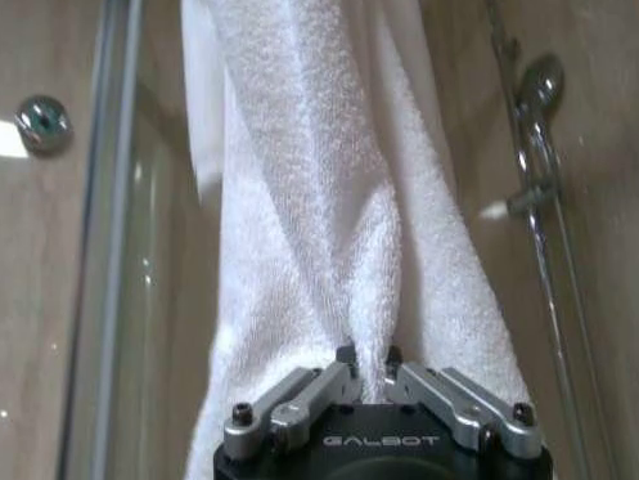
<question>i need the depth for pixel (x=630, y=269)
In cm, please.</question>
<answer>71.9 centimetres</answer>
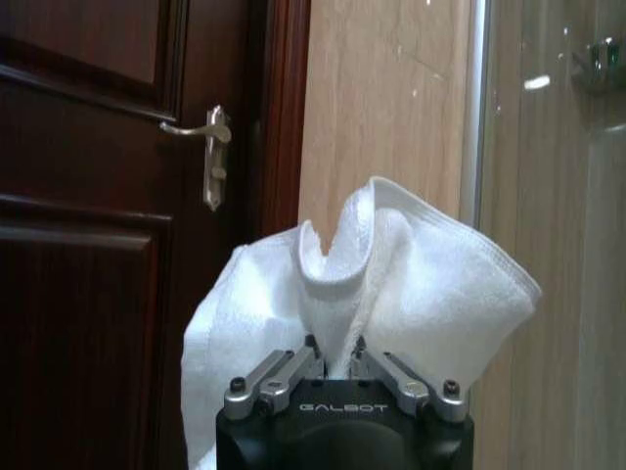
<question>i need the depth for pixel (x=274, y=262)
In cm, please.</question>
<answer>25.0 centimetres</answer>
